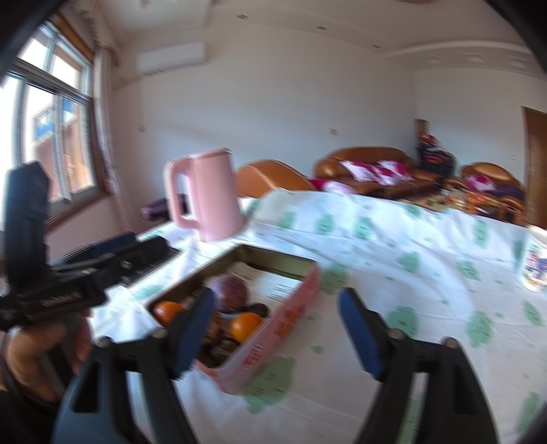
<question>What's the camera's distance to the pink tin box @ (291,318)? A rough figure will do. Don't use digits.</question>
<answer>Twenty-two centimetres</answer>
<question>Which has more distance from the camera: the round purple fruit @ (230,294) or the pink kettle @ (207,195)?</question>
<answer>The pink kettle</answer>
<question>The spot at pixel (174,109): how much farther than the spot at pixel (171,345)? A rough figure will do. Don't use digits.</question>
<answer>One hundred eighty centimetres</answer>
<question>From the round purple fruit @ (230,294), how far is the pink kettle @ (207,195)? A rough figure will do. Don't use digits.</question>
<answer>Thirty centimetres</answer>
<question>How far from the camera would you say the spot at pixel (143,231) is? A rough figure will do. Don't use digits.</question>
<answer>One hundred eighty-seven centimetres</answer>
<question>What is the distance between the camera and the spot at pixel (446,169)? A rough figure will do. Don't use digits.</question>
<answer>Two hundred eighty-one centimetres</answer>
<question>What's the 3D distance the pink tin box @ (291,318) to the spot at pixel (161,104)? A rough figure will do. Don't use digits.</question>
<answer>Two hundred fifty-eight centimetres</answer>
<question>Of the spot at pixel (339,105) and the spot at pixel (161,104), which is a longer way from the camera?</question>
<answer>The spot at pixel (339,105)</answer>
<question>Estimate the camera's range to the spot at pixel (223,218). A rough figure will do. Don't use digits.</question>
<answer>Forty-nine centimetres</answer>
